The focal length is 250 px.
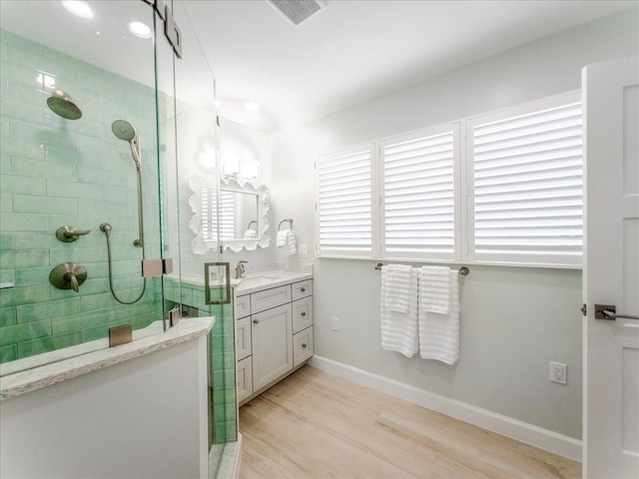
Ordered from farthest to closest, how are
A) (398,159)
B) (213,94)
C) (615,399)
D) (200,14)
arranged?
1. (398,159)
2. (213,94)
3. (200,14)
4. (615,399)

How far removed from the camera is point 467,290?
5.83ft

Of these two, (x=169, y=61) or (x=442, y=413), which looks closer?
(x=169, y=61)

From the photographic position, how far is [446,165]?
1.82 meters

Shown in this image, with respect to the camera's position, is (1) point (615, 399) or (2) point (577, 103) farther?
(2) point (577, 103)

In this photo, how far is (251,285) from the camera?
80.4 inches

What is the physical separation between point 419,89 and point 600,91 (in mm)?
1072

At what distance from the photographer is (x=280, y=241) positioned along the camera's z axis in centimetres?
259

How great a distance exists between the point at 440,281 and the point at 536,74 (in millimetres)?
1404

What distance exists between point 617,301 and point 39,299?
2604mm

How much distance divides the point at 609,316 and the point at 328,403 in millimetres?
1755

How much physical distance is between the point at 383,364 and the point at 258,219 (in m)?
1.84

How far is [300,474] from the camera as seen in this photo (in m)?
1.40

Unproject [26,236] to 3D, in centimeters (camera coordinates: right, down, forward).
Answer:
(-131, -2, 114)

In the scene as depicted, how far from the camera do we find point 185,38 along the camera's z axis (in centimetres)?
137

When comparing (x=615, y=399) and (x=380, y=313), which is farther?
(x=380, y=313)

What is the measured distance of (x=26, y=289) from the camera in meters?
1.13

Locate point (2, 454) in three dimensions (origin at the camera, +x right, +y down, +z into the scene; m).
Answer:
(-0.82, 0.56, 0.66)

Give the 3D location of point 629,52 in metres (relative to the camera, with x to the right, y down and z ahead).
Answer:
(1.61, -0.97, 1.32)

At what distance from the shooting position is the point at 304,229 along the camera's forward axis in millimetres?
2619

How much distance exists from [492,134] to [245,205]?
7.02ft

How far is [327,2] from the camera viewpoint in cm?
129

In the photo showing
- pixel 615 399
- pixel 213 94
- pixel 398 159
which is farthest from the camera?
pixel 398 159
